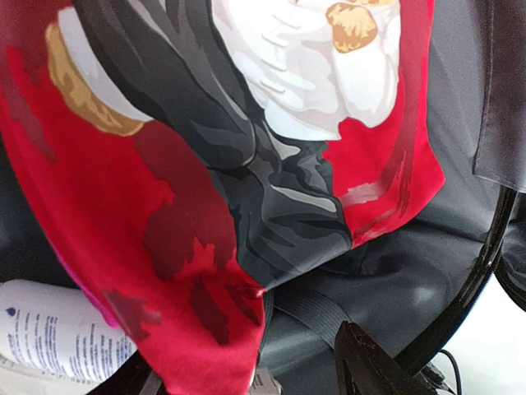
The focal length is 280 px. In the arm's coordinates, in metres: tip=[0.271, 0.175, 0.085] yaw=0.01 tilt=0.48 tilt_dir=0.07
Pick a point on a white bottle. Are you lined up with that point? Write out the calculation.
White bottle: at (57, 336)
Where the gripper would land: (220, 281)
Offset right in the image ≈ -0.078 m
Offset up in the image ≈ -0.004 m
Image right, in the arm's axes = (cos(yaw), sin(yaw)) = (cos(0.01), sin(0.01)) = (1.000, 0.010)
Image up, in the arm's axes = (-sin(yaw), cos(yaw)) = (-0.010, 1.000)
Move = offset right · image right + offset up · image up = -0.078 · (1.000, 0.010) + (-0.004) · (-0.010, 1.000) = (-0.078, -0.005) m
Target = tip + move = (0.271, 0.175) + (-0.078, -0.005) = (0.193, 0.170) m
Distance to move = √((-0.078)² + (-0.005)²) = 0.078 m
Lined up (within 0.02 m)? 0.078 ≥ 0.02, so no
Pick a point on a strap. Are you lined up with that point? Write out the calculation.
Strap: at (316, 311)
Where the gripper would land: (220, 281)
Offset right in the image ≈ 0.061 m
Offset up in the image ≈ -0.052 m
Image right, in the arm's axes = (cos(yaw), sin(yaw)) = (cos(0.01), sin(0.01)) = (1.000, 0.010)
Image up, in the arm's axes = (-sin(yaw), cos(yaw)) = (-0.010, 1.000)
Move = offset right · image right + offset up · image up = 0.061 · (1.000, 0.010) + (-0.052) · (-0.010, 1.000) = (0.062, -0.051) m
Target = tip + move = (0.271, 0.175) + (0.062, -0.051) = (0.333, 0.124) m
Distance to move = √(0.062² + (-0.051)²) = 0.080 m
Lined up (within 0.02 m)? 0.080 ≥ 0.02, so no
